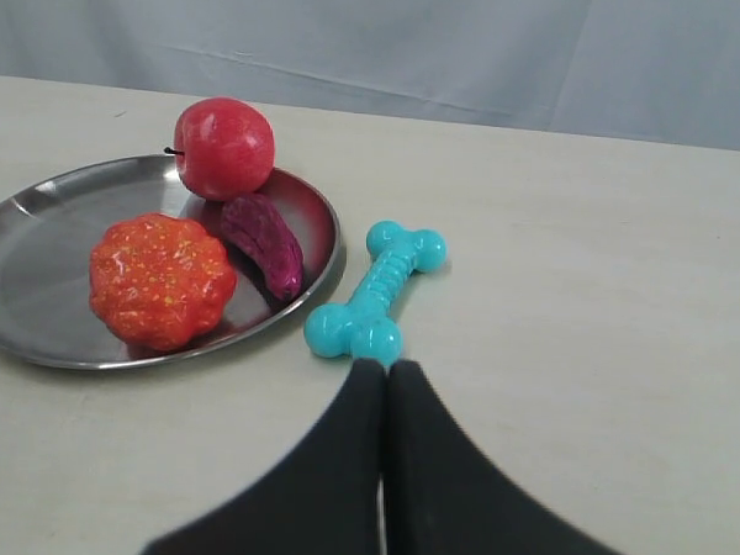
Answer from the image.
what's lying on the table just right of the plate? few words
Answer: A turquoise toy bone
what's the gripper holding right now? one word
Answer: Nothing
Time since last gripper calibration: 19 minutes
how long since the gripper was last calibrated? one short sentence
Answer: It was last calibrated 19 minutes ago.
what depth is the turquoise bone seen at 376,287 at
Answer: 0.384 m.
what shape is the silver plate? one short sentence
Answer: The silver plate is round.
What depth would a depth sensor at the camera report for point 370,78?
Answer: 1.015 m.
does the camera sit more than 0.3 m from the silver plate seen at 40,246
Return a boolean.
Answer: True
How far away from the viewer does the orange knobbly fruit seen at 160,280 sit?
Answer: 0.336 m.
